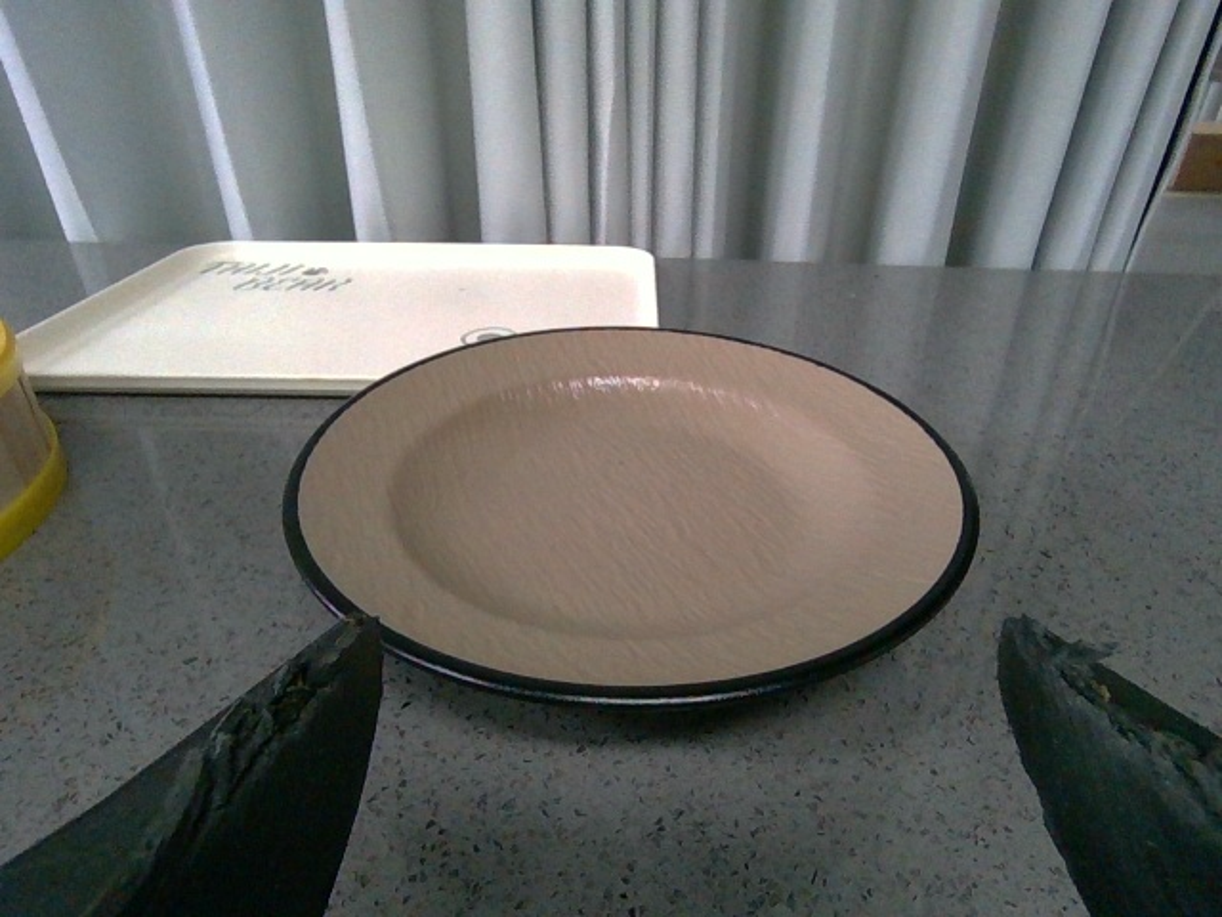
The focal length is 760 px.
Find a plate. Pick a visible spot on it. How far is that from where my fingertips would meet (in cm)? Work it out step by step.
Where the fingertips would meet: pixel (671, 638), depth ≈ 10.0 cm
Plate: pixel (634, 516), depth ≈ 28.5 cm
Ahead = object depth − fingertip depth = 28.5 − 10.0 = 18.5 cm
Right of the fingertips ≈ 0.1 cm
Down from the fingertips ≈ -0.4 cm
Total distance = √(ahead² + right² + down²) = √(18.5² + 0.1² + (-0.4)²) = 18.5 cm
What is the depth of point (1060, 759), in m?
0.09
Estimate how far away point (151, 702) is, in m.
0.23
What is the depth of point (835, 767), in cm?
20.9
